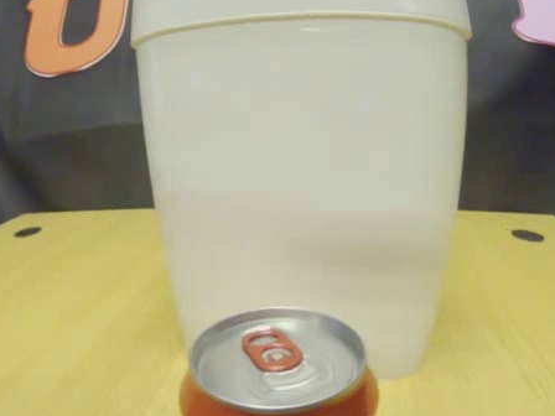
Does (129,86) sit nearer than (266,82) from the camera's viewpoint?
No

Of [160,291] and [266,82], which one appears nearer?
[266,82]

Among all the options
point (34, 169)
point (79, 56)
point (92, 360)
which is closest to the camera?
point (92, 360)

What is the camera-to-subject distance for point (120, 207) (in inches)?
30.58

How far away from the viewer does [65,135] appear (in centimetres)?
74.7

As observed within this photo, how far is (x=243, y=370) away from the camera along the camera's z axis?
10.5 centimetres

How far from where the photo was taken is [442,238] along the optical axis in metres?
0.216

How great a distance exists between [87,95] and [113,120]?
0.095 m

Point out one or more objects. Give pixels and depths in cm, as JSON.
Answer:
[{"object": "bin", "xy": [301, 160], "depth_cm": 20.7}]

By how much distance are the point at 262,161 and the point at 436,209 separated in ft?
0.328

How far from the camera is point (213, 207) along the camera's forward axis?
0.737ft

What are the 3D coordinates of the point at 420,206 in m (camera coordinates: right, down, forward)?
(0.078, -0.003, 0.206)

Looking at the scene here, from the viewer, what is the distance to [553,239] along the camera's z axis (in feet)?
1.688

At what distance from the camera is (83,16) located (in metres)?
0.700

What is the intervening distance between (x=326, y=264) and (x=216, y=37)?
157mm

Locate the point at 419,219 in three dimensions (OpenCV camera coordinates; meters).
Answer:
(0.078, 0.005, 0.209)

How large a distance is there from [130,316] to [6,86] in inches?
31.22

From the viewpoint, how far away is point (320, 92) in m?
0.193
